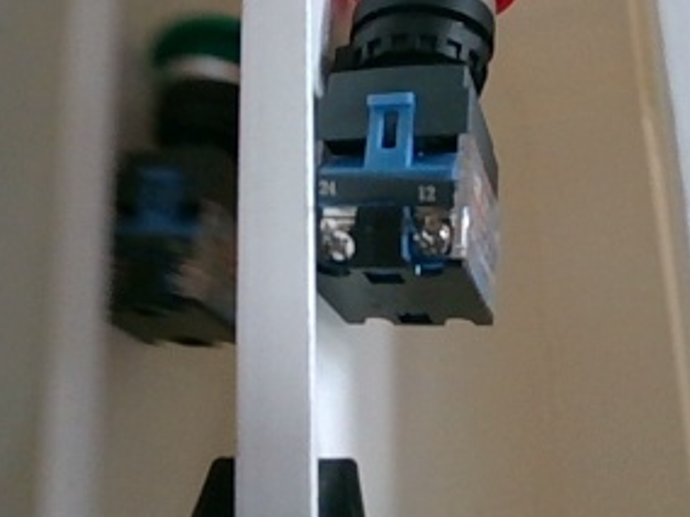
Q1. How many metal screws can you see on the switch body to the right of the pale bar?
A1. Two screws

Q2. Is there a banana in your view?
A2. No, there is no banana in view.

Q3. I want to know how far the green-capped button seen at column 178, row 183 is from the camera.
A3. Roughly 8.4 in.

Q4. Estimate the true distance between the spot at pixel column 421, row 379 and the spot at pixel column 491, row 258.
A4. approx 2.9 in

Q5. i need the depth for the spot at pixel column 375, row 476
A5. Looks like 8.2 in.

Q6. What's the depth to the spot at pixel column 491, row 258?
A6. 6.8 in.

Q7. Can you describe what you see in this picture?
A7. A pale vertical bar runs down the view, with a black and blue switch body with metal screws to its right and a blurry green-topped one to its left, against a beige background.

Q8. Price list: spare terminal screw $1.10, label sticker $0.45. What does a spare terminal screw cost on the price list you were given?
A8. A spare terminal screw costs $1.10.

